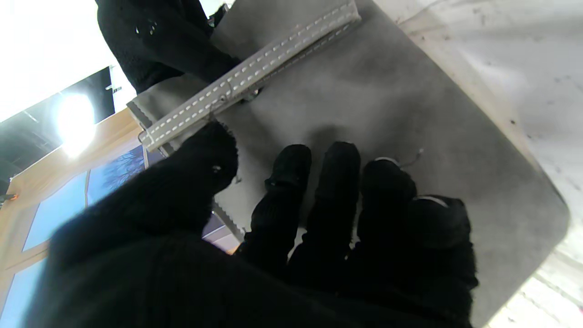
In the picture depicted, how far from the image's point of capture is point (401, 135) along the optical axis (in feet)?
0.480

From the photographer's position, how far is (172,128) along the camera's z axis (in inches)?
5.61

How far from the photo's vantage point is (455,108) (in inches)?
5.67

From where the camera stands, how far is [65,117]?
10.933 feet

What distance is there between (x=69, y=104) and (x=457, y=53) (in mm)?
4729

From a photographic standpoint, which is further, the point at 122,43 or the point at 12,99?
the point at 12,99

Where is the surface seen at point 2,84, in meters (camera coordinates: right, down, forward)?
(-1.044, -0.296, 0.880)

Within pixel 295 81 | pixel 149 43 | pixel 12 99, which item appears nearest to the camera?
pixel 149 43

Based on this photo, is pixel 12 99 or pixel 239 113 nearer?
pixel 239 113

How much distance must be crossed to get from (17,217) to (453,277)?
1224mm

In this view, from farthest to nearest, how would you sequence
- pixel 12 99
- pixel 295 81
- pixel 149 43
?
pixel 12 99, pixel 295 81, pixel 149 43

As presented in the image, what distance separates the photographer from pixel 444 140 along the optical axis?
144 mm

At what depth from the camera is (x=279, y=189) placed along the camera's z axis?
0.126m

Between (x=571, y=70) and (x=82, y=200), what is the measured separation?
41.33 inches

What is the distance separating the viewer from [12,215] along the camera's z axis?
2.717 ft

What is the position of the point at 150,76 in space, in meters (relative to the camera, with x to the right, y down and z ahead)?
(-0.092, -0.059, 0.164)

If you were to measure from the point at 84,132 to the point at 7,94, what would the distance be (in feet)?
0.877

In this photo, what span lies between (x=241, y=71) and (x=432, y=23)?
0.132 metres

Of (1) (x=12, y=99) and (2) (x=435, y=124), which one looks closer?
(2) (x=435, y=124)

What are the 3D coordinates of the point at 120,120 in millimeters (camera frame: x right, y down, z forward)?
(-703, -192, 1024)

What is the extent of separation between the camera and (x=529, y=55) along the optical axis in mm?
124

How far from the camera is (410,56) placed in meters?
0.146

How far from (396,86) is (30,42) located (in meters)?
1.222
